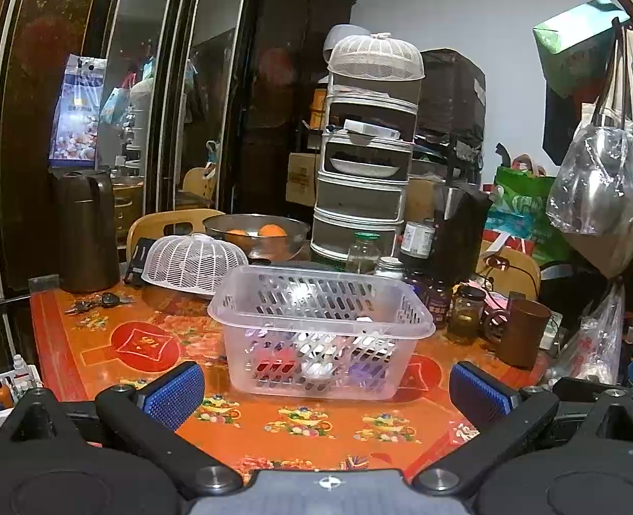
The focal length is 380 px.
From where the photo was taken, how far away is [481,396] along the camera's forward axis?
11.1 centimetres

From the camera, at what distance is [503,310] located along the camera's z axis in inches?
25.29

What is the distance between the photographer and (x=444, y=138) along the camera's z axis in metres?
1.241

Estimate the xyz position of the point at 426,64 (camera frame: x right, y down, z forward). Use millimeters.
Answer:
(398, -716, 1232)

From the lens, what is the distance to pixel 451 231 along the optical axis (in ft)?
2.596

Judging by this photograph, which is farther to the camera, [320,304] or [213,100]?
[213,100]

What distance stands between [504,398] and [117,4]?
1444 millimetres

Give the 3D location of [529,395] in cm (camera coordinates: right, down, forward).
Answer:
(6.0, 3.8, 8.9)

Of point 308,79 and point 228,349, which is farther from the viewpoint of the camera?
point 308,79

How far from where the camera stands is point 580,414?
3.05 inches

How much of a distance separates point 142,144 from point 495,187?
4.258 feet

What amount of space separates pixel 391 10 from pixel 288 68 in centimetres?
64.9

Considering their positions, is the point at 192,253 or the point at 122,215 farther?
the point at 122,215

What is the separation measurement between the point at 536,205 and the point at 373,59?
764 mm

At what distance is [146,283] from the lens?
794 mm

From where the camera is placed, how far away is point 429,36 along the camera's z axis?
1.502 m

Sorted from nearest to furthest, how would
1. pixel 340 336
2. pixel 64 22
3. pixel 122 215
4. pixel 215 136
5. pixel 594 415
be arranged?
pixel 594 415, pixel 340 336, pixel 64 22, pixel 122 215, pixel 215 136

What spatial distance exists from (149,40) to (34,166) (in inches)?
23.02

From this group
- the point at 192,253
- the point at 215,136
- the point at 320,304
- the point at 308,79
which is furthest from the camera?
the point at 308,79

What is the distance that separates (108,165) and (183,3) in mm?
662

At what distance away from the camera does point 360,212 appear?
92.0 centimetres

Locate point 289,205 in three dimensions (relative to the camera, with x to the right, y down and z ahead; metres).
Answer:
(-0.125, -0.238, 1.728)

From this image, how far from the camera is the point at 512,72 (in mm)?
1281
